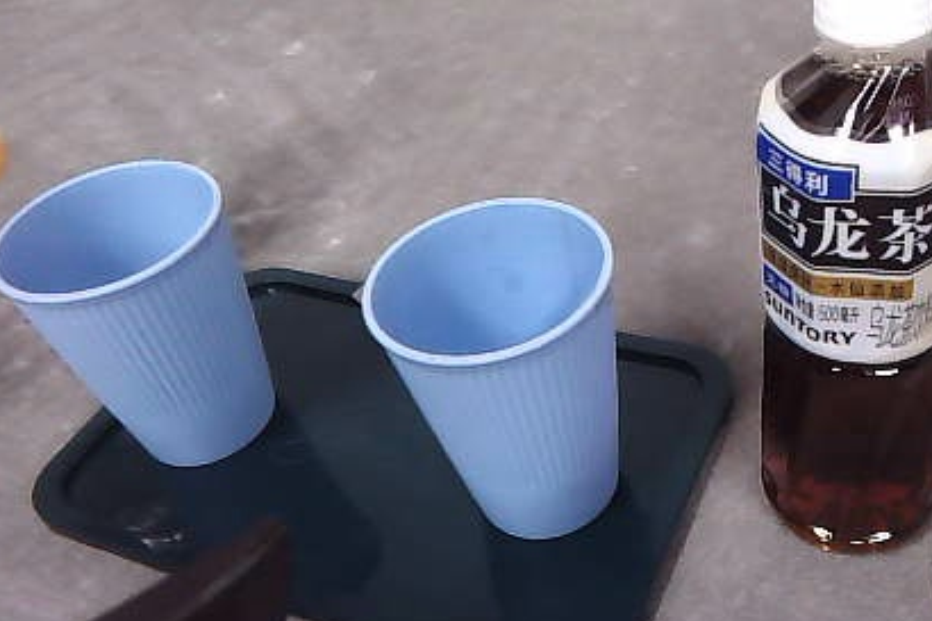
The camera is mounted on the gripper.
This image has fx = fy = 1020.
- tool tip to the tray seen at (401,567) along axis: 21.6 cm.
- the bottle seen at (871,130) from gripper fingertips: 16.4 cm.
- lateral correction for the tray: Left.
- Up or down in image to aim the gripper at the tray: Down.
